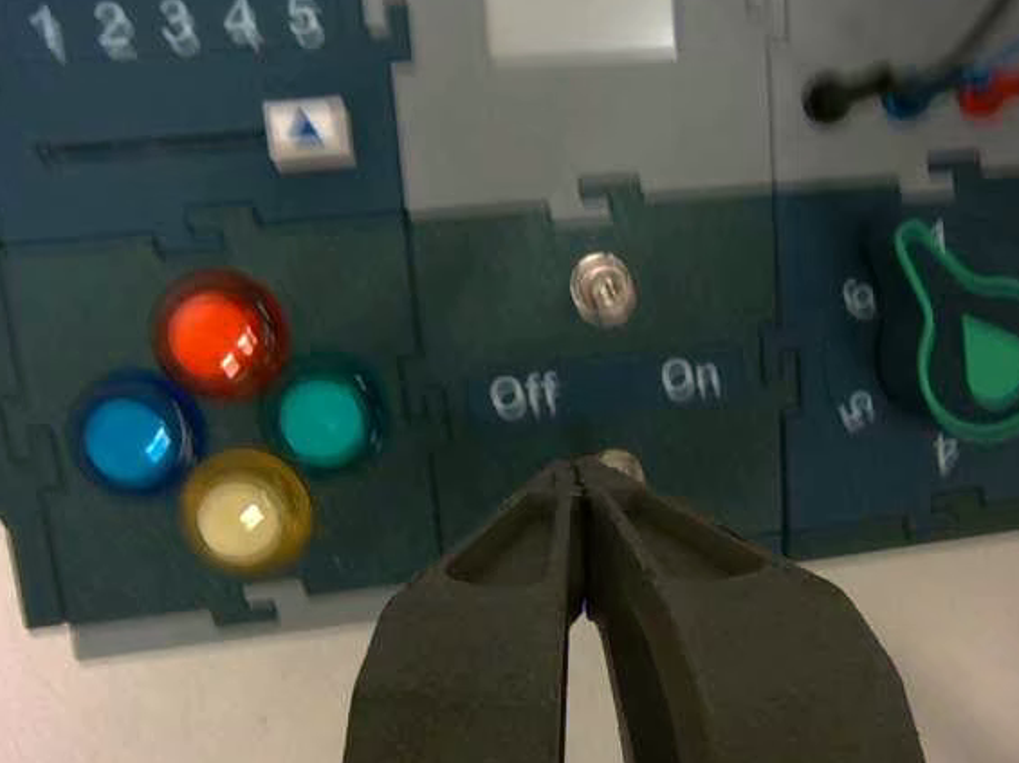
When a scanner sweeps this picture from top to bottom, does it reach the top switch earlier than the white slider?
no
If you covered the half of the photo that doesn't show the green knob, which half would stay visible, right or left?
right
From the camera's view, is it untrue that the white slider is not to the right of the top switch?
no
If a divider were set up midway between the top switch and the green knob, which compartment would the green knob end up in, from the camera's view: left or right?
right
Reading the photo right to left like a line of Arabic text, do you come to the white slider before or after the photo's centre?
after
